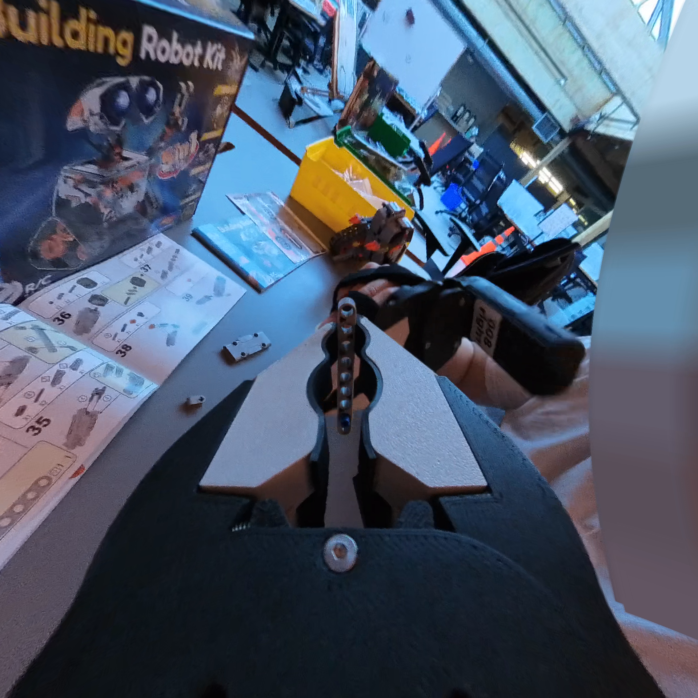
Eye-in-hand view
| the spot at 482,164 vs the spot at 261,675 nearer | The spot at 261,675 |
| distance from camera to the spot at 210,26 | 23.0 cm |
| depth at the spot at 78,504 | 20.2 cm |
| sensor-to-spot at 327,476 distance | 31.3 cm |
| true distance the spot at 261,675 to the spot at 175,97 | 35.0 cm |
